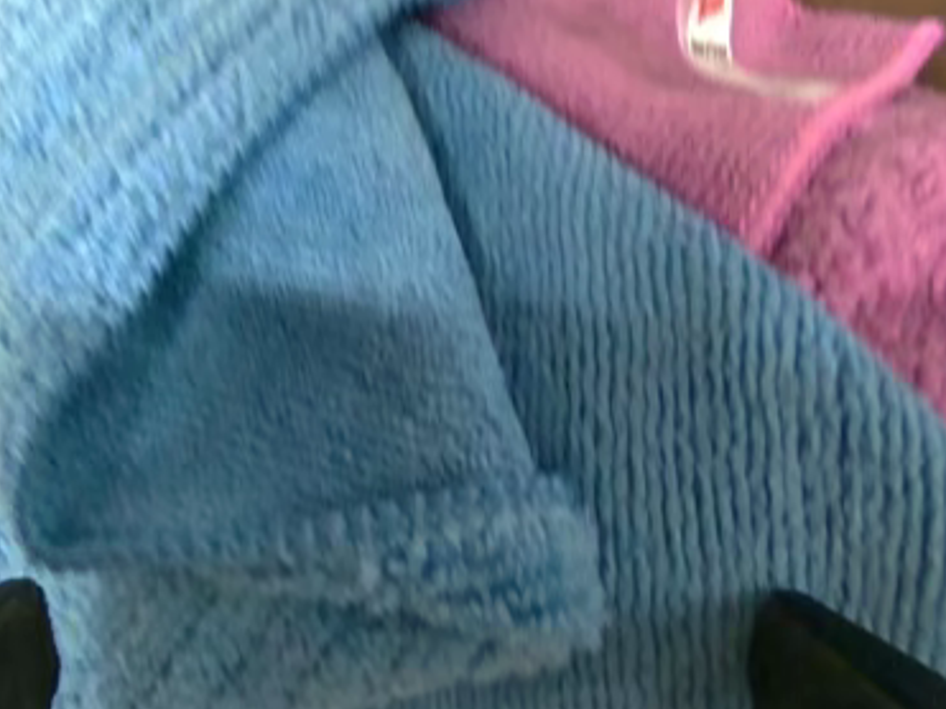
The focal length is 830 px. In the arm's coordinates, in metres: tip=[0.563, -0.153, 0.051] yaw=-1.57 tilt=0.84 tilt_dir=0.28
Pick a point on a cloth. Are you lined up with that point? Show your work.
Cloth: at (434, 432)
Going straight down, the gripper lands at: (397, 652)
Gap right in the picture ≈ 0.007 m
Gap up in the picture ≈ 0.024 m
Picture right, in the arm's axes = (cos(yaw), sin(yaw)) = (cos(-1.57), sin(-1.57)) = (0.001, -1.000)
Picture up, in the arm's axes = (-sin(yaw), cos(yaw)) = (1.000, 0.001)
Move = gap right · picture right + gap up · picture up = 0.007 · (0.001, -1.000) + 0.024 · (1.000, 0.001) = (0.024, -0.007) m
New position = tip + move = (0.563, -0.153) + (0.024, -0.007) = (0.587, -0.160) m
Length of the move = √(0.024² + (-0.007)²) = 0.025 m
Lined up (within 0.02 m)? 0.025 ≥ 0.02, so no
